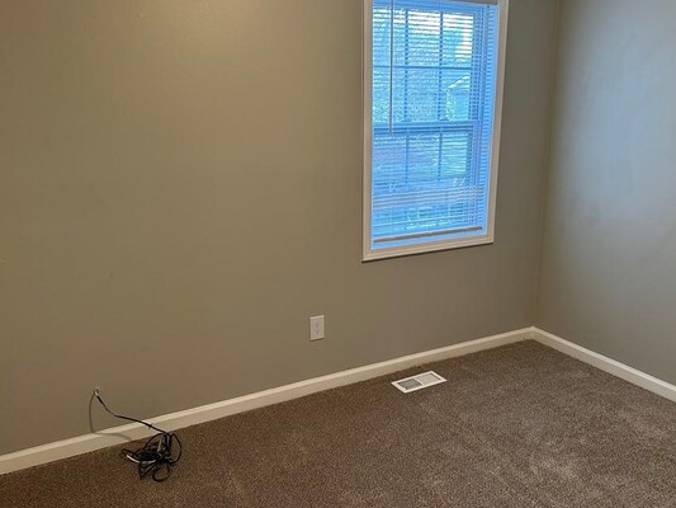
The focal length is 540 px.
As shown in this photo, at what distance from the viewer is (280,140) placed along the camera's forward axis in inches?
91.9

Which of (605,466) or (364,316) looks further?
(364,316)

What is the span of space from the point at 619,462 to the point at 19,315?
2.36 metres

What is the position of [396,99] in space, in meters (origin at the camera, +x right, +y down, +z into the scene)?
(0.28, -0.73, 2.57)

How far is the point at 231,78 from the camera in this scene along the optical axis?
2.19 metres

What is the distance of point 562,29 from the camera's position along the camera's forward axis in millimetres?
2853

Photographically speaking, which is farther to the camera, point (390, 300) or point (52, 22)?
point (390, 300)

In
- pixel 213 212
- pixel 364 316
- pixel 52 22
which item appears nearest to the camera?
pixel 52 22

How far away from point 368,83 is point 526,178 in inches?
44.8

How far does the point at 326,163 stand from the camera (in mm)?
2455

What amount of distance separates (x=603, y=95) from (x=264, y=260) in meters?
1.86

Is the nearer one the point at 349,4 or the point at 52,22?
the point at 52,22

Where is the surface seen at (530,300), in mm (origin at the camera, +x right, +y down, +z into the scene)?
(1162, 279, 3253)

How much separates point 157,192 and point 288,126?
612 millimetres

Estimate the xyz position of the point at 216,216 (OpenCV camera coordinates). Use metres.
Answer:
(-0.51, -0.16, 2.28)

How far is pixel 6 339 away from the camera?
204 centimetres

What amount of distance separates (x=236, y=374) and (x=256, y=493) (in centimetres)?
64

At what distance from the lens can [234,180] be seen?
228 centimetres

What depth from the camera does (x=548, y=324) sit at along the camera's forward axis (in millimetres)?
3208

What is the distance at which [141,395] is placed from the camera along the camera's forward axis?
7.58 feet

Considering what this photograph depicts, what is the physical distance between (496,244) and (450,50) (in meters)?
1.07

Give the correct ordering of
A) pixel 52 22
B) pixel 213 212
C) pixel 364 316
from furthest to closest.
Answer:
pixel 364 316 > pixel 213 212 > pixel 52 22

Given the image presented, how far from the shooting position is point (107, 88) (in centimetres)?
200
